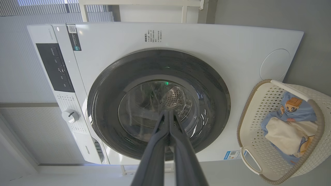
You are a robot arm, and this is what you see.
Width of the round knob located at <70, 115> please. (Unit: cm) It measures about 5.1 centimeters.
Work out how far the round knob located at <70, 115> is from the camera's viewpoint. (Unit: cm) I'd estimate 42.9 centimeters.
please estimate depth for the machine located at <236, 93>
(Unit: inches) It's about 17.2 inches away.
